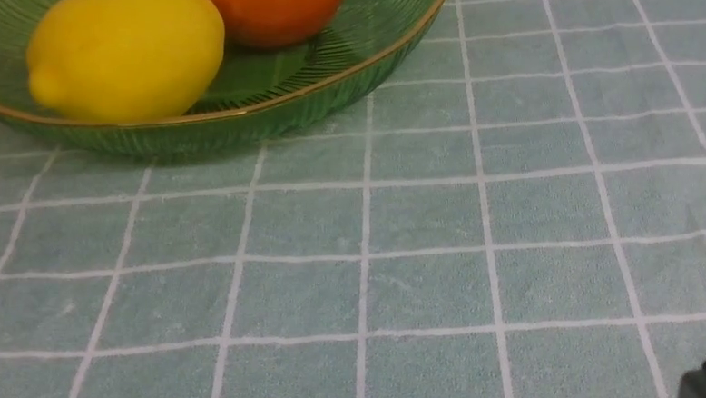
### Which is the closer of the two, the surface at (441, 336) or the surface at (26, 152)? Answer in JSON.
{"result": "surface at (441, 336)"}

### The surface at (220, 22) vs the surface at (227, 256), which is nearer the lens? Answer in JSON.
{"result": "surface at (227, 256)"}

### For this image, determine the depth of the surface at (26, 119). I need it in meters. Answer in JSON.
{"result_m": 0.346}

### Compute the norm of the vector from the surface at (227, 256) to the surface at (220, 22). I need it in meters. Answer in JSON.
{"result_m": 0.121}

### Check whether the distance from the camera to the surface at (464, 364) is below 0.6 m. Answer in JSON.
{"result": true}

